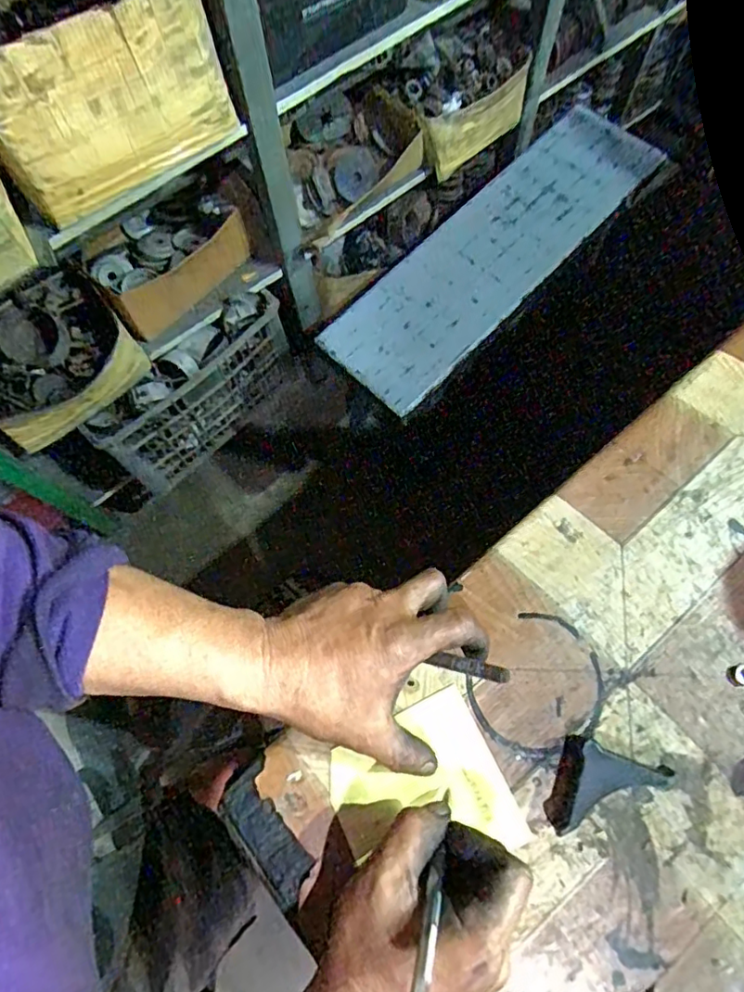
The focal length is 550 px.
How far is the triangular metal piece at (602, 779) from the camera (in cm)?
34.8
